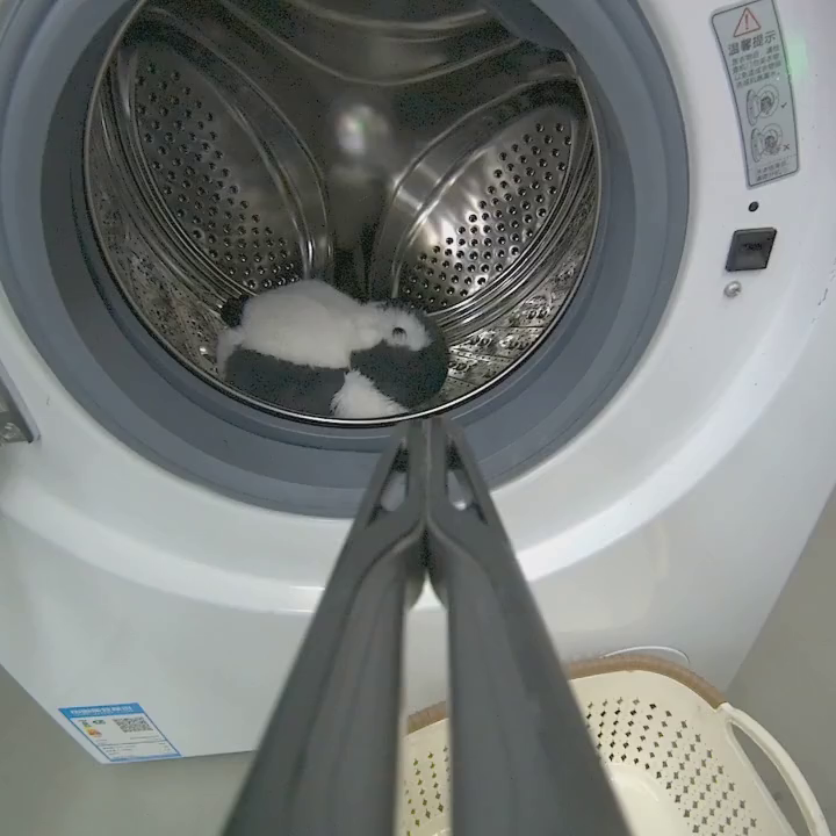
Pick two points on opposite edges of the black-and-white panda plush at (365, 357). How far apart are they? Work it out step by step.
Actual size: about 19.8 cm
Opposite edges: (224, 329), (446, 374)
Size in the image = sqrt((446 - 224)^2 + (374 - 329)^2) = 227 px
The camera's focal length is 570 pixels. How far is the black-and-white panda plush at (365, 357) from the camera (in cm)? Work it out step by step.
Depth = focal length * actual size / size in the image = 570 * 19.8 / 227 = 49.7 cm
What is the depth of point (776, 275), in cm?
30.0
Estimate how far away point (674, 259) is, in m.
0.289
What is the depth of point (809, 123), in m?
0.253
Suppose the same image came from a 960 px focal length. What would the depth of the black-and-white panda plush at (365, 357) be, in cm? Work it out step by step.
Depth = focal length * actual size / size in the image = 960 * 19.8 / 227 = 83.7 cm
